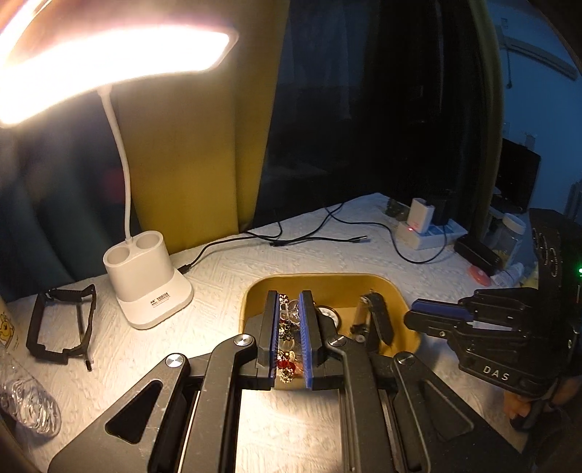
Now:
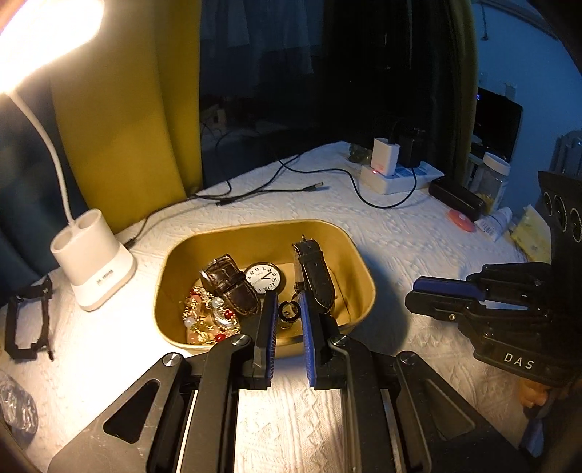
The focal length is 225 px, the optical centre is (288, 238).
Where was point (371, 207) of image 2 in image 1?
[407, 262]
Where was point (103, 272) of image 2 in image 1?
[157, 294]
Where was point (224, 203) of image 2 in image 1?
[277, 245]
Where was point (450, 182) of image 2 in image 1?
[472, 239]
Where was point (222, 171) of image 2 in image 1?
[273, 213]
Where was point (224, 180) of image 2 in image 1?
[275, 221]
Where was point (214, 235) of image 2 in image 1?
[286, 279]
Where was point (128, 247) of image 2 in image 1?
[182, 273]
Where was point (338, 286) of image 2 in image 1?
hidden
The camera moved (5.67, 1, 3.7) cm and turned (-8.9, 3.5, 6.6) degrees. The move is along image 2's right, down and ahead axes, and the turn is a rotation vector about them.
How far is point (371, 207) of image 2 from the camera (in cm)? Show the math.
Match in image 1: (407, 262)
Lens distortion: too large to triangulate
Depth by eye ~ 32.6 cm
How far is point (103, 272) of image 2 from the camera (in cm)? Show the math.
Match in image 1: (157, 294)
Lens distortion: too large to triangulate
Depth by eye ~ 21.0 cm
